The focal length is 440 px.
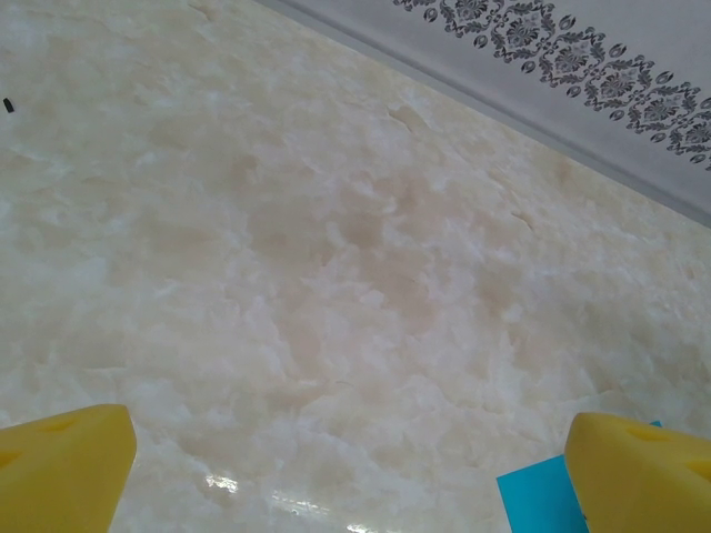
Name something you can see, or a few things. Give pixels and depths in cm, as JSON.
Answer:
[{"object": "sheet", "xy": [533, 505], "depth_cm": 32.9}]

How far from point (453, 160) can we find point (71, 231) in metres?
0.336

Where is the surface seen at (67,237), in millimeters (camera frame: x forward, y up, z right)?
(295, 23, -192)

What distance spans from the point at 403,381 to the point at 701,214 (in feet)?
1.588

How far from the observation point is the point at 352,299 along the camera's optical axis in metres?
0.345

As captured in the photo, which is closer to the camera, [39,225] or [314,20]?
[39,225]

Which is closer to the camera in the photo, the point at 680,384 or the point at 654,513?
the point at 654,513

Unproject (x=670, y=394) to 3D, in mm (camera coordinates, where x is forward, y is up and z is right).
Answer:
(416, -120, 310)

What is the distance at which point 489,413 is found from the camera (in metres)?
0.348

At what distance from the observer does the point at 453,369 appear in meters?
0.352

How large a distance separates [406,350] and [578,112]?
0.357 m

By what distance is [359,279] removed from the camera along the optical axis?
35.3 centimetres

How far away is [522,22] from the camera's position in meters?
0.427

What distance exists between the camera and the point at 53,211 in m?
0.298

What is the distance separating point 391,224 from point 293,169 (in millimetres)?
96

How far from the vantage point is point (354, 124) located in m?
0.411

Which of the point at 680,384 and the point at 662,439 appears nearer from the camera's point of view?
the point at 662,439

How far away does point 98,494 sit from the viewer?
8.2cm
